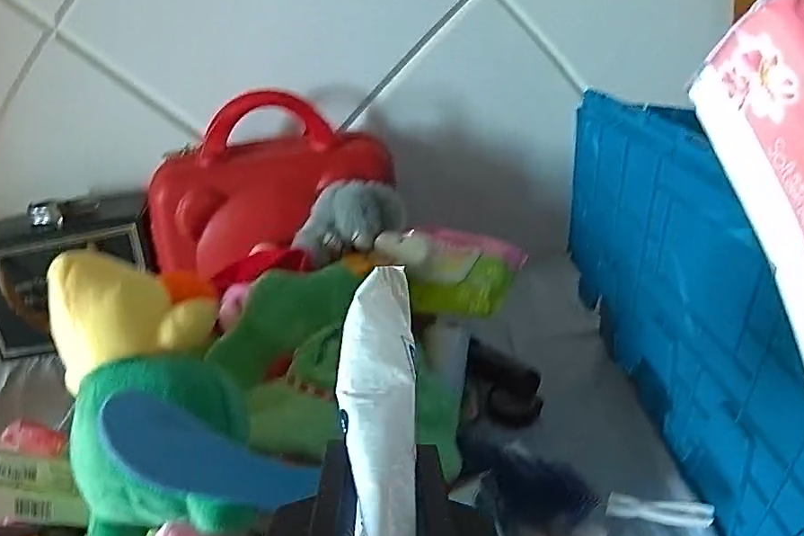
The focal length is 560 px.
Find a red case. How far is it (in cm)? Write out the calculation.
Position in the image: (221, 199)
Opposite edges: (153, 236), (332, 128)
Span in the image = sqrt((332 - 153)**2 + (236 - 128)**2) = 209 px
Real span ~ 23.2 cm
Depth = focal length * real span / span in the image = 560 * 23.2 / 209 = 62.2 cm
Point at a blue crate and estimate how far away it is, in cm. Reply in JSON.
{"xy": [729, 357], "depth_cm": 32.8}
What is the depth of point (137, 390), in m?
0.262
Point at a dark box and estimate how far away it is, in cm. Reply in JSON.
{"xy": [6, 264], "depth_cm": 57.0}
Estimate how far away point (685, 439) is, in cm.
40.0
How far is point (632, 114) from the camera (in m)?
0.429
